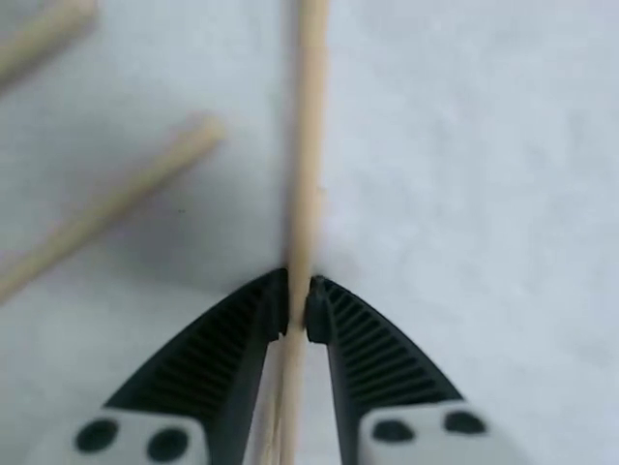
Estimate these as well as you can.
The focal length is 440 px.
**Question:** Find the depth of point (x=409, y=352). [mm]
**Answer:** 98 mm

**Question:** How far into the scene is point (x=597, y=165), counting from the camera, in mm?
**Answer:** 104 mm

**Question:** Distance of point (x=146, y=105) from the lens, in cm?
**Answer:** 10.0 cm

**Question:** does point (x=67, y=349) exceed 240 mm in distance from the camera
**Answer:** No

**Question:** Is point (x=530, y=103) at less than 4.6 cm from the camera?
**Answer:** No

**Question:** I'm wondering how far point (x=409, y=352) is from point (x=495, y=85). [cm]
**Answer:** 6.1 cm

